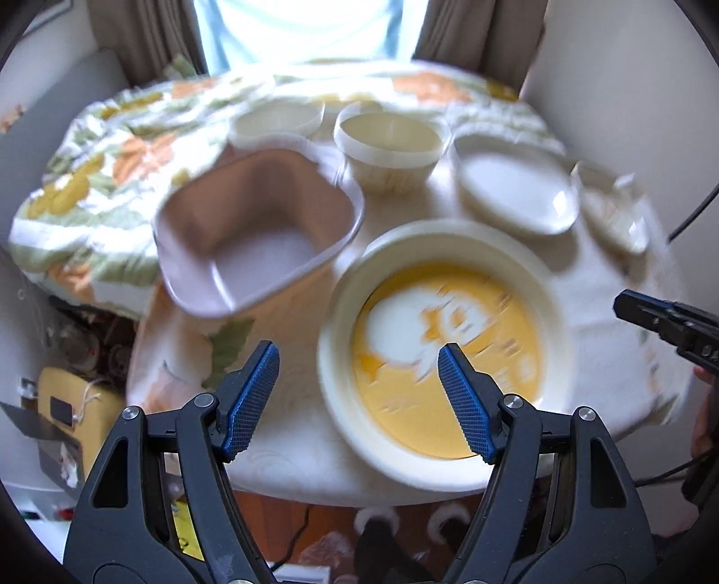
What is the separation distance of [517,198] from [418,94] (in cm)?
70.1

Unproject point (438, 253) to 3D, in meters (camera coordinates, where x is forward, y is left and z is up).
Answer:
(0.224, -0.065, 0.018)

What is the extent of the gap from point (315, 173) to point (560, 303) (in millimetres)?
232

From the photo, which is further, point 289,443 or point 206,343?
point 206,343

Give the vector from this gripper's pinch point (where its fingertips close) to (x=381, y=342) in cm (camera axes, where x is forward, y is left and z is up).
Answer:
(6.7, -1.6, -1.4)

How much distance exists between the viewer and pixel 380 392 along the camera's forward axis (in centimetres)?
17.8

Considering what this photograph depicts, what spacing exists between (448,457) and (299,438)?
10.3 centimetres

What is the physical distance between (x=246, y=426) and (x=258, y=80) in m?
1.045

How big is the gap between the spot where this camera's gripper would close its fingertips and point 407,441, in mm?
88

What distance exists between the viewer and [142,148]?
1.986 ft

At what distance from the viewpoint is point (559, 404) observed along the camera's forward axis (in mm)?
157

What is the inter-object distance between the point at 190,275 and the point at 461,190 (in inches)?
11.13

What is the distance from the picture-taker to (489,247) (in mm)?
215

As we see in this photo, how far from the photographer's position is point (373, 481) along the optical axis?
14.9 cm

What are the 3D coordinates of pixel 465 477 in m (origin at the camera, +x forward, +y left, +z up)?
(0.126, -0.064, -0.123)

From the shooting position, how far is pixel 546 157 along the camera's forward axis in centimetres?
32.6

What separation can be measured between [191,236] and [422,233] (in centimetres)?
20.5

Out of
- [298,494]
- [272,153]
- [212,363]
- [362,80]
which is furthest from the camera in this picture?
[362,80]

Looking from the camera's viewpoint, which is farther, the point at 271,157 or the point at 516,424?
the point at 271,157

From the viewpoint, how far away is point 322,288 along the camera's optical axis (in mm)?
221

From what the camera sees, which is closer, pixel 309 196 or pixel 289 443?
pixel 289 443

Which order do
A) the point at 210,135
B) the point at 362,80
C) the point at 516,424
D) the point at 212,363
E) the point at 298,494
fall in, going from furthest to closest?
the point at 362,80
the point at 210,135
the point at 212,363
the point at 298,494
the point at 516,424

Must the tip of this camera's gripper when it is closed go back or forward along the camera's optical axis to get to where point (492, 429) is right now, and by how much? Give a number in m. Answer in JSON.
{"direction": "back", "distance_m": 0.067}

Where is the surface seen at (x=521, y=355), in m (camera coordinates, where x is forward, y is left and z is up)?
(0.192, -0.132, -0.065)

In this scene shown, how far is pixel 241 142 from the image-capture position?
0.766 feet

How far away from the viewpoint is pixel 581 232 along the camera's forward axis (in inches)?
10.98

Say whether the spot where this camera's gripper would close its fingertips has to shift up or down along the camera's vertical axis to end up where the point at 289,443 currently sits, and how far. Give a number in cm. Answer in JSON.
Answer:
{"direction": "down", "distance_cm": 8.0}
